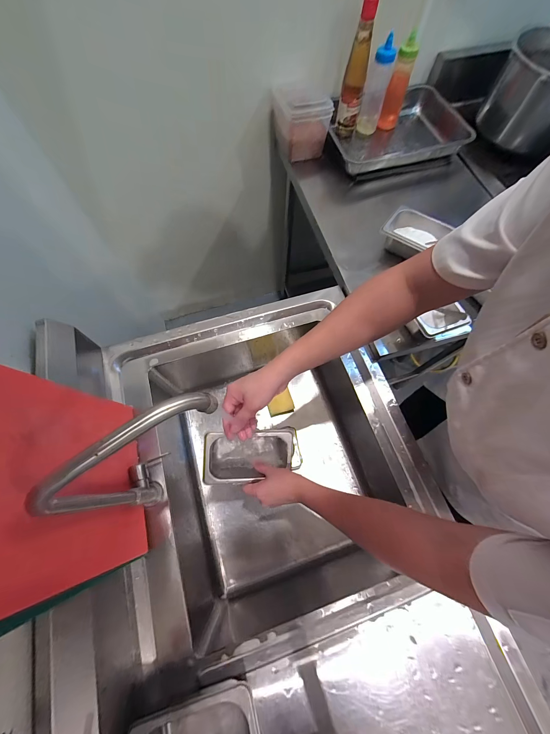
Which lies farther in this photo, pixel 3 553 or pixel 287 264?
pixel 287 264

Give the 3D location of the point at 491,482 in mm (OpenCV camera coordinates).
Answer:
(233, 125, 292)

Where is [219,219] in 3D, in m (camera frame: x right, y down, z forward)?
(-0.218, -0.576, 1.058)

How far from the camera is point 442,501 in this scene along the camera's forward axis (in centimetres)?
49.0

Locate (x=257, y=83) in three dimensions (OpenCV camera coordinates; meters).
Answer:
(-0.045, -0.708, 0.678)

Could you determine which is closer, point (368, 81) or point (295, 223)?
point (368, 81)

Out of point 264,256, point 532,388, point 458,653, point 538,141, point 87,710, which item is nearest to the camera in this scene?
point 532,388

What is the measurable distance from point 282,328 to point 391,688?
62.1 cm

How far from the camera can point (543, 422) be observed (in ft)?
0.793

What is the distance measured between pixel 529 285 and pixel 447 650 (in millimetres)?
538

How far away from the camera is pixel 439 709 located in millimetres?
389

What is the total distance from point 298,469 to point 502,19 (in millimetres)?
1339

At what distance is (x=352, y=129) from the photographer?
2.684 feet

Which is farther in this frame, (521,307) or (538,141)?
(538,141)

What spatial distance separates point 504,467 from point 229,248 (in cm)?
116.7

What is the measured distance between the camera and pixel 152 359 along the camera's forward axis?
23.10 inches

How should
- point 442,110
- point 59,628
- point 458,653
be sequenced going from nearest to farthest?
point 59,628 → point 458,653 → point 442,110

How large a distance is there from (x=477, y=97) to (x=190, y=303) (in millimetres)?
1258

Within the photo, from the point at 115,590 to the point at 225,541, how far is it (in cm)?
28.1

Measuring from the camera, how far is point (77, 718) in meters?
0.305

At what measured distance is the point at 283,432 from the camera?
538mm

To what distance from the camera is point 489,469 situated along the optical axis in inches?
11.78

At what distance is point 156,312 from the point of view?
48.85 inches
